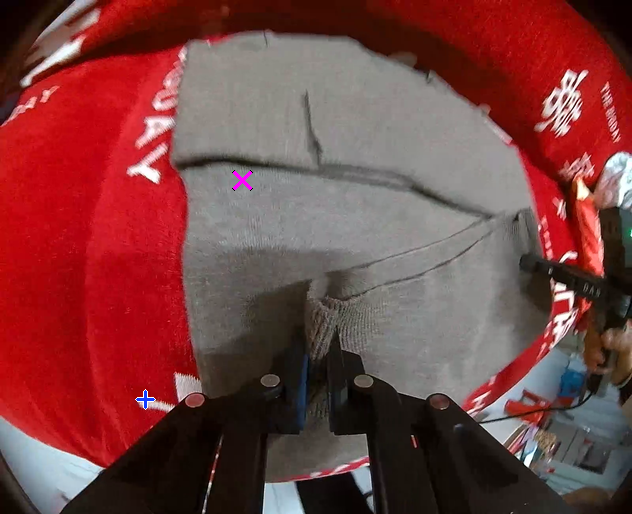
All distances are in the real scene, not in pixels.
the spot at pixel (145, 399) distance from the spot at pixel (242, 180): 17 centimetres.
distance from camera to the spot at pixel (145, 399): 13 centimetres.
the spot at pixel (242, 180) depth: 14 centimetres.
